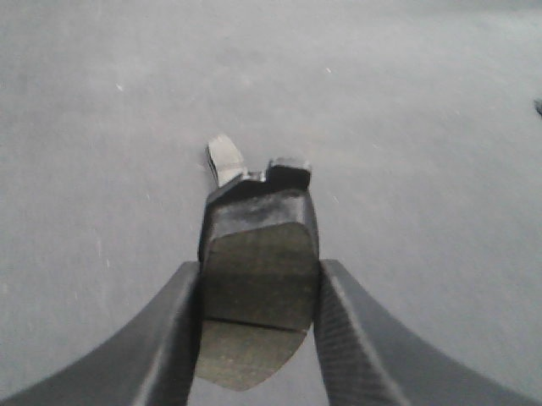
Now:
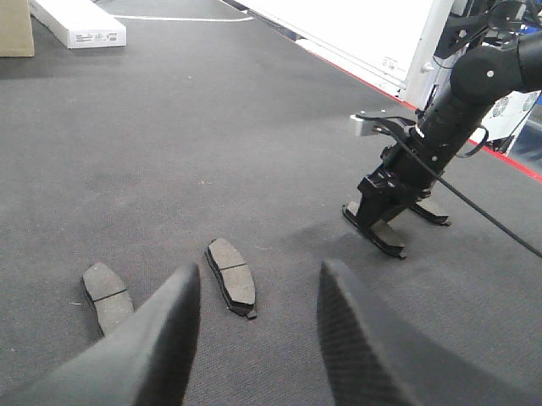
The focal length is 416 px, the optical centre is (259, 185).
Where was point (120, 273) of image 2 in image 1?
[241, 149]
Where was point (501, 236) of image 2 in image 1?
out of view
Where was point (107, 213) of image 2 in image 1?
[233, 89]
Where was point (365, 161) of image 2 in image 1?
[521, 68]
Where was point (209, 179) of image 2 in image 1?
[336, 68]
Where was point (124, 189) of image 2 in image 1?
[251, 66]
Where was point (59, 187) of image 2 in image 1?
[192, 56]
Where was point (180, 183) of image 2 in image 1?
[306, 68]
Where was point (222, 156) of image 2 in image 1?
[353, 44]
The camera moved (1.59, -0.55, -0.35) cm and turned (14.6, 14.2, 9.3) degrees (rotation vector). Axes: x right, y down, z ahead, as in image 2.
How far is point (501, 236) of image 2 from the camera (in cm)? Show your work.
In image 1: out of view, so can't triangulate
Depth by eye ≈ 61.8 cm
